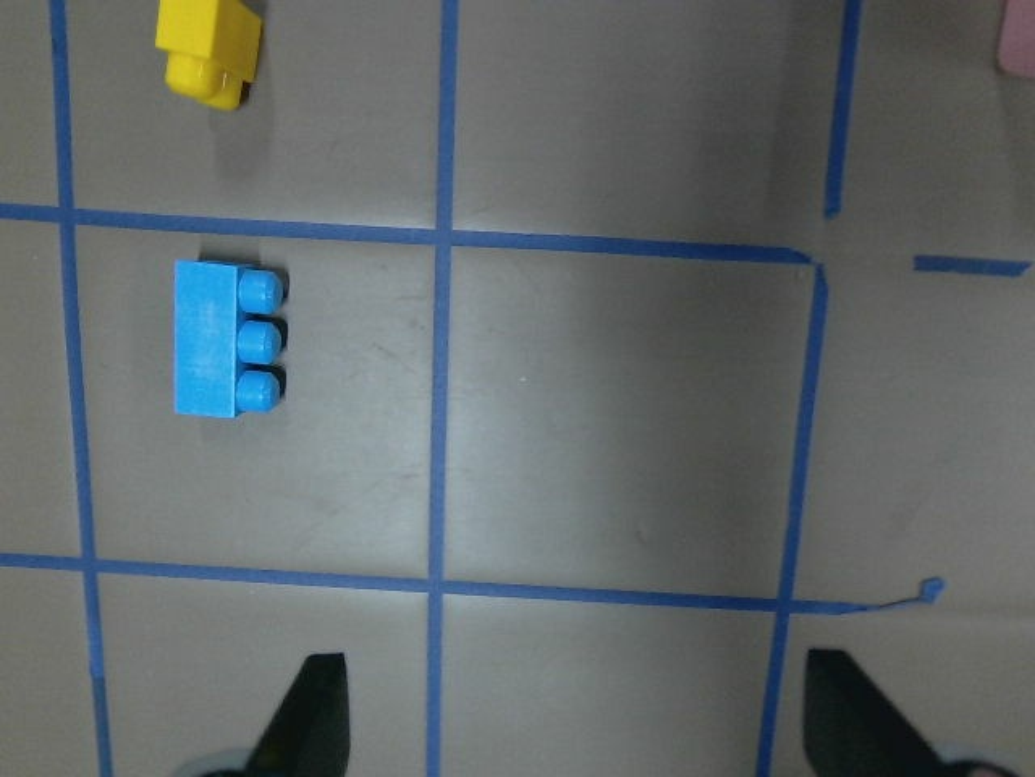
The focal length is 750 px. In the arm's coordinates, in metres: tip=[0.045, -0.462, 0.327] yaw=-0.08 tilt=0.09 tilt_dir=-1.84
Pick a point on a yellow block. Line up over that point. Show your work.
Yellow block: pixel (211, 36)
Where the gripper would land: (550, 376)
Error right in the picture ≈ -0.184 m
Error up in the picture ≈ 0.198 m
Picture right, in the arm's axes = (cos(yaw), sin(yaw)) = (cos(-0.08), sin(-0.08)) = (0.997, -0.080)
Picture up, in the arm's axes = (-sin(yaw), cos(yaw)) = (0.080, 0.997)
Move = error right · picture right + error up · picture up = -0.184 · (0.997, -0.080) + 0.198 · (0.080, 0.997) = (-0.168, 0.212) m
New position = tip + move = (0.045, -0.462) + (-0.168, 0.212) = (-0.123, -0.250) m
Length of the move = √((-0.168)² + 0.212²) = 0.270 m
Lined up before moving (within 0.02 m)? 0.270 ≥ 0.02, so no
